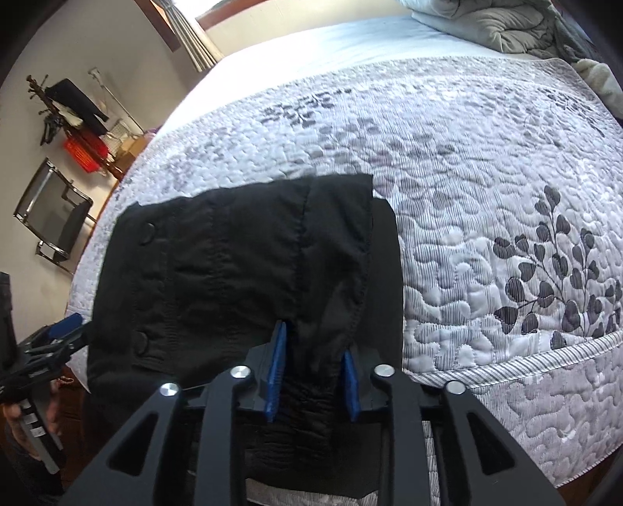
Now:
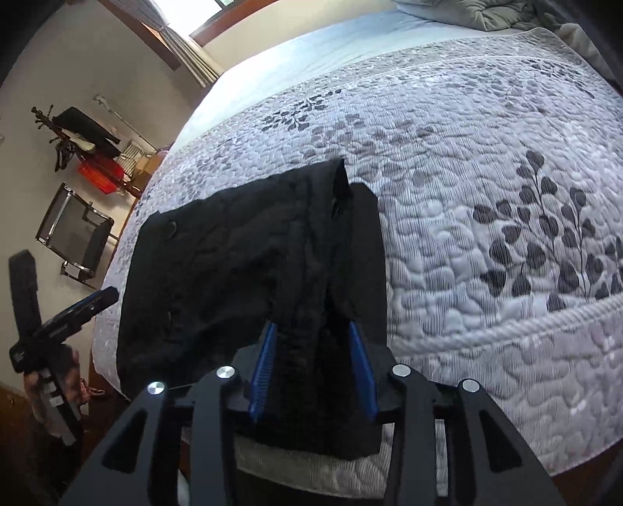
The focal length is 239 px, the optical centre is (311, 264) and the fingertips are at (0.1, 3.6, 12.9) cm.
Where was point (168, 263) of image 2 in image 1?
[148, 262]
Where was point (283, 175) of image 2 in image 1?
[291, 182]
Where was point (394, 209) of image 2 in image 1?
[413, 232]
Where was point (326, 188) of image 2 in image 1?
[349, 204]
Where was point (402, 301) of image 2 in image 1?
[415, 333]
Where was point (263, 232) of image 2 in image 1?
[266, 242]
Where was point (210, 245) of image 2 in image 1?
[199, 248]
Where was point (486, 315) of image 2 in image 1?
[497, 352]
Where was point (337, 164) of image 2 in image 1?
[365, 181]
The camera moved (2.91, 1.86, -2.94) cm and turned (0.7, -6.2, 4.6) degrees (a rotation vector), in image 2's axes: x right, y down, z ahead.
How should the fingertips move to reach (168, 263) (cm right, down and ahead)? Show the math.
Same point in image 1: (148, 262)
Lens distortion: too large to triangulate
Estimated depth ≈ 20.5 cm
Right of the camera ≈ -14.1 cm
Down from the camera ≈ -0.1 cm
Offset = (right, down, depth) − fingertips = (-14.1, -0.1, 20.5) − (0.1, 3.6, 12.9) = (-14.2, -3.7, 7.6) cm
Is that point where the fingertips would close? no
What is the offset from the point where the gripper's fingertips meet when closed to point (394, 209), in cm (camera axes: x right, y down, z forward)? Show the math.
Same point in image 1: (413, 232)
Lens distortion: small
With the camera's turn undone = (413, 232) rotated by (-0.7, 6.2, -4.6) degrees = (442, 224)
Shift in x = 442 − 394 = 48 px
Pixels from centre = 442 − 311 = 131 px
Depth = (focal length × move right − pixels from centre × move ahead) / shift = (239 × 2.91 − 131 × (-2.94)) / 48 = (695.49 − (-385.14)) / 48 = 1080.63 / 48 = 22.5 cm
Right of the camera ≈ 8.3 cm
Down from the camera ≈ -5.5 cm
Offset = (right, down, depth) − fingertips = (8.3, -5.5, 22.5) − (0.1, 3.6, 12.9) = (8.2, -9.1, 9.6) cm
Is that point where the fingertips would close? no
